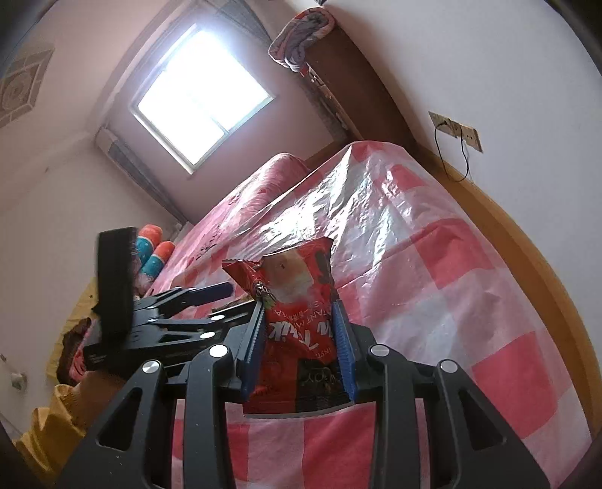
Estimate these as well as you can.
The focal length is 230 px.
In terms of distance to the camera, between the point at (362, 70) and the point at (370, 236) the larger belongs to the point at (362, 70).
Along the camera's viewing axis, the point at (417, 263) is 15.7 cm out.
For the point at (374, 210) versus the point at (461, 182), closer to the camera is the point at (374, 210).
The point at (475, 163) is at a depth of 66.6 cm.
The direct distance between the point at (475, 163) and the point at (362, 70) works out to 87.7 cm.
